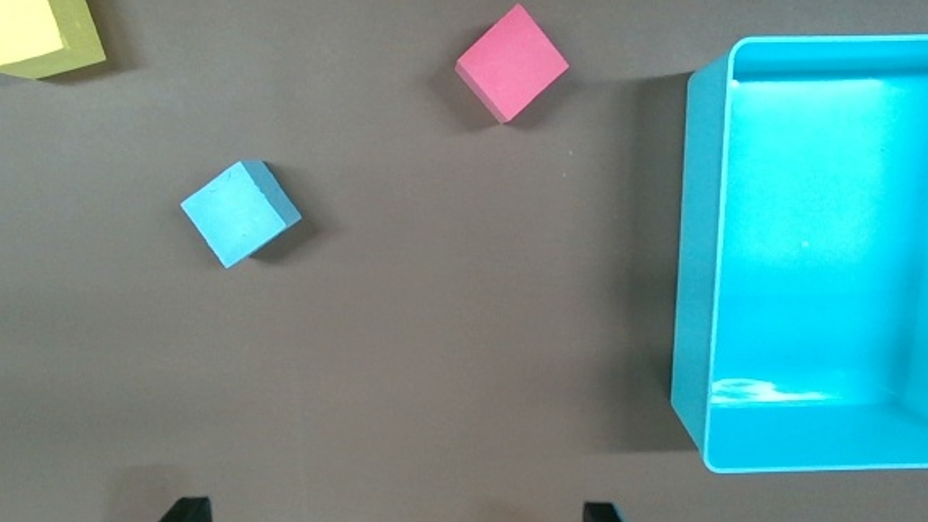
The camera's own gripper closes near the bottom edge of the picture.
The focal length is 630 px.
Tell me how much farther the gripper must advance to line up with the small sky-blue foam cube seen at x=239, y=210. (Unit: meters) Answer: about 0.33 meters
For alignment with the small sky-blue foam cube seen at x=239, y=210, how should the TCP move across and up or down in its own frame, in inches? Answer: left 6 inches, then up 3 inches
